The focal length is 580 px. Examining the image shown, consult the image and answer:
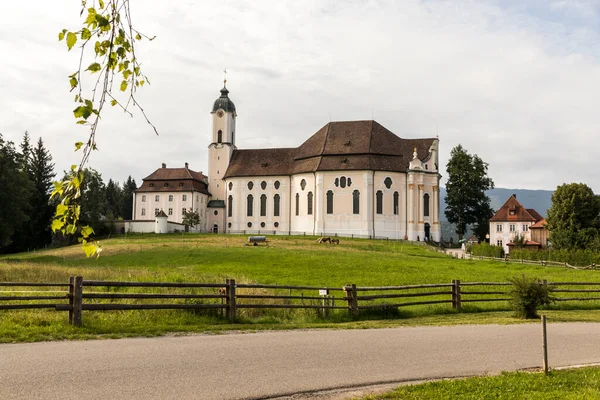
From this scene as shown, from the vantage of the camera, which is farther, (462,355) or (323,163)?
(323,163)

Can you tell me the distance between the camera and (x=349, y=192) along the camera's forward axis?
76875mm

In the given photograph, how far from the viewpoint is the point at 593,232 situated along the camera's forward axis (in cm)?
6316

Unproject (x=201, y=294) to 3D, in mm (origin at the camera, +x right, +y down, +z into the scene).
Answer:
(-2962, 2842, 17297)

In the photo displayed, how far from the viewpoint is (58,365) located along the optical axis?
9367mm

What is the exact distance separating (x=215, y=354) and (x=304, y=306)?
7005 millimetres

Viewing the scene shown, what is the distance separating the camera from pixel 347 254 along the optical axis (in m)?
49.6

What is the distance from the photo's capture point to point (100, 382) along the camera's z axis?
27.4 ft

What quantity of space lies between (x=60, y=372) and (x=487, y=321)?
13.3m

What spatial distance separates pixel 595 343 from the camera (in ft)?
44.8

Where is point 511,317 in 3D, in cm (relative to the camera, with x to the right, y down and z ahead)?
(716, 398, 1947)

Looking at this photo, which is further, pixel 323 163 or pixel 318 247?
pixel 323 163

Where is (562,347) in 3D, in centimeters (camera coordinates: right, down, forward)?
(593, 333, 1300)

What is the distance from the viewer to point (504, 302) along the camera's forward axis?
24297 mm

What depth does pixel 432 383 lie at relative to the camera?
8844 mm

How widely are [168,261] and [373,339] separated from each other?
32.4m

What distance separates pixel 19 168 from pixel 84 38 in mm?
59440

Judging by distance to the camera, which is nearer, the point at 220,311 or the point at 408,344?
the point at 408,344

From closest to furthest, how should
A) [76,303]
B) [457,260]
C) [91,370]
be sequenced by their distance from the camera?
[91,370] < [76,303] < [457,260]

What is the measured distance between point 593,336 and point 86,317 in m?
13.0

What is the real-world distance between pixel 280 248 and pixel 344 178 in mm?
25653

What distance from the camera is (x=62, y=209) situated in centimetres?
392

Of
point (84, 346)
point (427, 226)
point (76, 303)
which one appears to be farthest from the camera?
point (427, 226)
